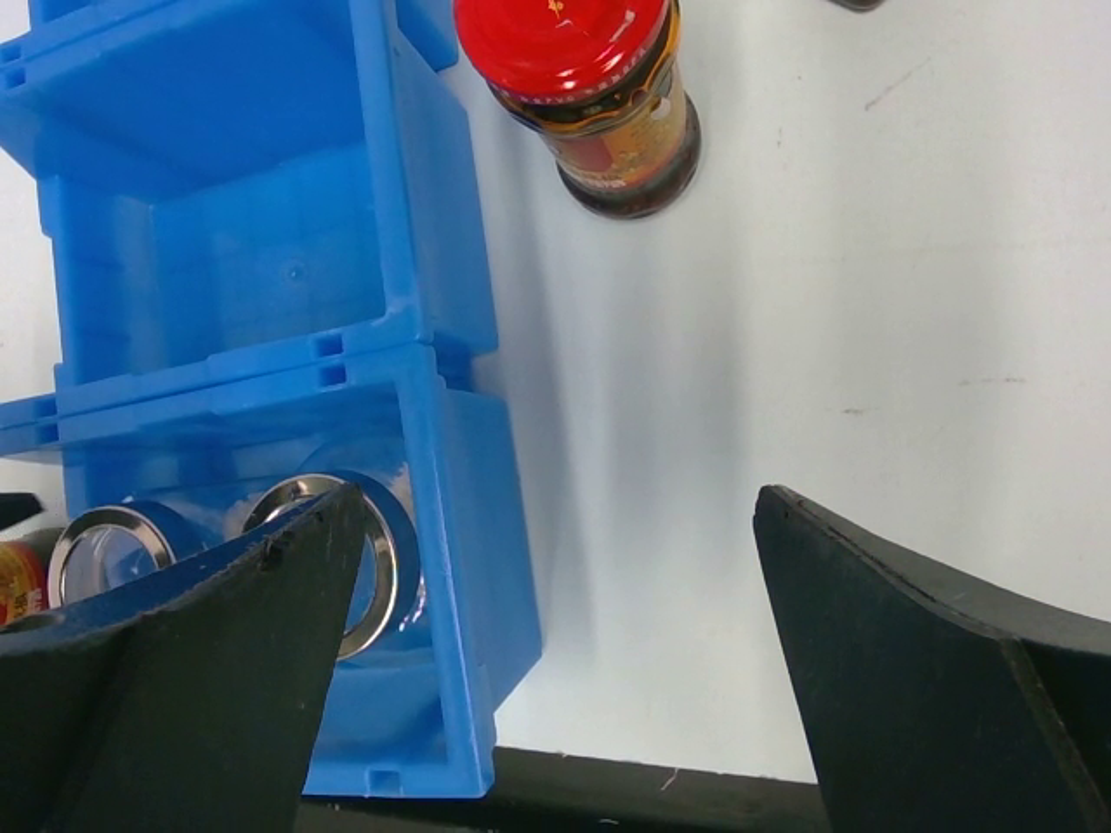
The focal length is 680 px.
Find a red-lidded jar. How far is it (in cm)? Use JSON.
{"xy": [584, 70], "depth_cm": 19.2}
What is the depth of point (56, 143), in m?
0.33
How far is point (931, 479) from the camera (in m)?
0.28
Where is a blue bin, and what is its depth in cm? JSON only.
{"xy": [252, 165], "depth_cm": 37.2}
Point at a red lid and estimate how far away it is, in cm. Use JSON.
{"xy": [542, 51], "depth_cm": 19.4}
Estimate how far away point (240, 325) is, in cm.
38.1
